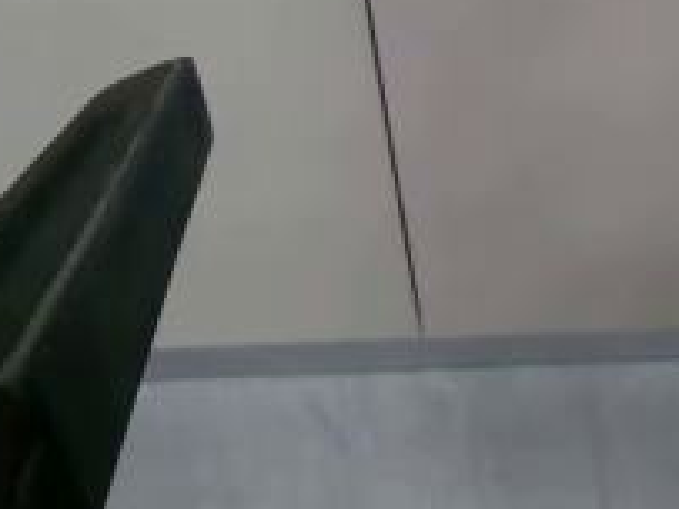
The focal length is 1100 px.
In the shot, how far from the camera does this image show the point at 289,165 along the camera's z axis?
65.8 cm

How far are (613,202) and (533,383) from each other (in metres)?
0.229

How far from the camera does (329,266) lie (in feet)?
2.389

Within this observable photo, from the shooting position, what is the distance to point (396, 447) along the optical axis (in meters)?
0.844

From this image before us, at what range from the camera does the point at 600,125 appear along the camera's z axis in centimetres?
61.9

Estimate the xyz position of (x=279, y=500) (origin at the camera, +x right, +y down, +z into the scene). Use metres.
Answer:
(-0.039, 0.175, 0.837)

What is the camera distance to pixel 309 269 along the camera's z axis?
0.731 m

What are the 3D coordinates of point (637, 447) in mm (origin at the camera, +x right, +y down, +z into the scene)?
(220, 142, 807)

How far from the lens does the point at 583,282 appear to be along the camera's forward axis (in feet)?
2.393

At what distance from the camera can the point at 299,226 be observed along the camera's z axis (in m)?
0.700

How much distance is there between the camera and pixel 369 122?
0.628 meters

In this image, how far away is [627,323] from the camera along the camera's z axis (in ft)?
2.488

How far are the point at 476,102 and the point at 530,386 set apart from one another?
31.2cm

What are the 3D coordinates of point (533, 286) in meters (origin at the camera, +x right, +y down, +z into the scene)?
(0.131, 0.021, 0.736)

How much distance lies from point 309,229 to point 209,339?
138 millimetres
